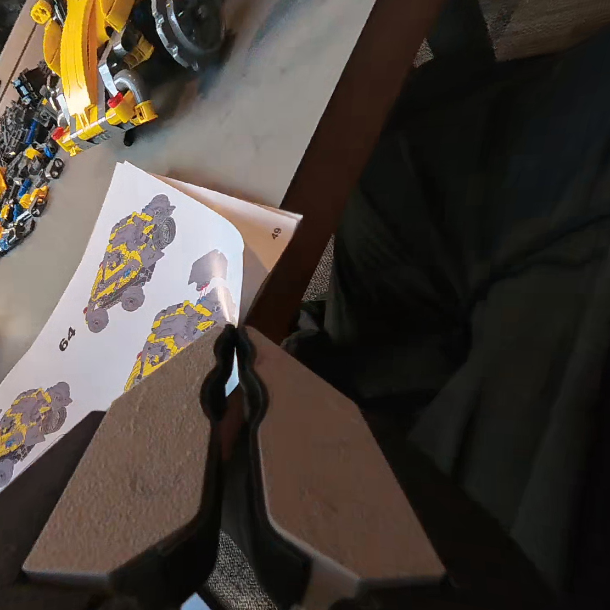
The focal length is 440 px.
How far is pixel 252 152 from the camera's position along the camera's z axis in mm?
190

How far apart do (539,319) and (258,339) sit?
0.14 m

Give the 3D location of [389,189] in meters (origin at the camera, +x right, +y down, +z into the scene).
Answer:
(0.054, -0.076, 0.336)

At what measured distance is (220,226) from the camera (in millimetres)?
168

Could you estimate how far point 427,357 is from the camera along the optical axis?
29.2 centimetres

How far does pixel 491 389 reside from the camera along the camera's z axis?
0.20m

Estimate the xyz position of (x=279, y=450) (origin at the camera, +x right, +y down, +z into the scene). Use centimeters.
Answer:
(-0.5, 2.8, 8.2)

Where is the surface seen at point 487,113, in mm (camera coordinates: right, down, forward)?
(104, -110, 307)

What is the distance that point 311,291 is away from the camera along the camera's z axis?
596 mm

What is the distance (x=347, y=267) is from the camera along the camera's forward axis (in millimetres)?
343

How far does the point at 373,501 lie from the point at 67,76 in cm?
26.2

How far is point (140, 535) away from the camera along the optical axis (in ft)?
0.20

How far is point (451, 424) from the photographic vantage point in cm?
20.8

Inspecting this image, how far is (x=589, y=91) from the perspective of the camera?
0.831ft

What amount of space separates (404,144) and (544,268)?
156 millimetres
